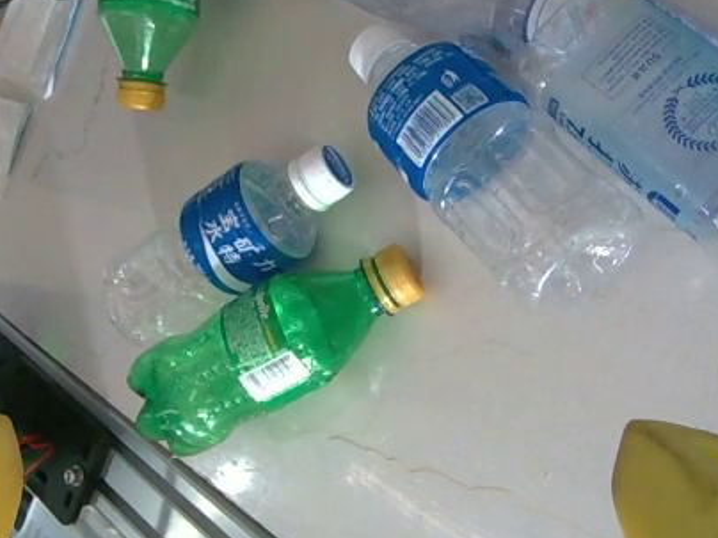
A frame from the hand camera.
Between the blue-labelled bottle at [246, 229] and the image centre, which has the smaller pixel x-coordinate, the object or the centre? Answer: the object
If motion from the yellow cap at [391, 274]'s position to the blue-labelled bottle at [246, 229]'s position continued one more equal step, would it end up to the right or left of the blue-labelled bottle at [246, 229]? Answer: left
